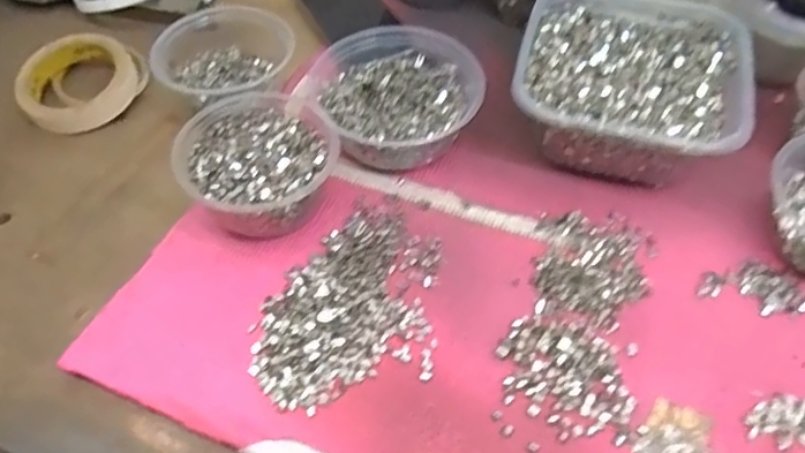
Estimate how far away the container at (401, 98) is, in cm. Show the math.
Edges: (346, 154), (459, 41)
Actual size ≈ 13.3 cm
Apparent size = √((459 - 346)² + (154 - 41)²) = 160 px
Focal length ≈ 650 px
Distance = focal length · actual size / apparent size = 650 · 13.3 / 160 = 54.0 cm
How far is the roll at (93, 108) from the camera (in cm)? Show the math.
Edges: (13, 84), (139, 84)
Actual size ≈ 11.3 cm
Apparent size = 139 - 13 = 126 px
Distance = focal length · actual size / apparent size = 650 · 11.3 / 126 = 58.3 cm
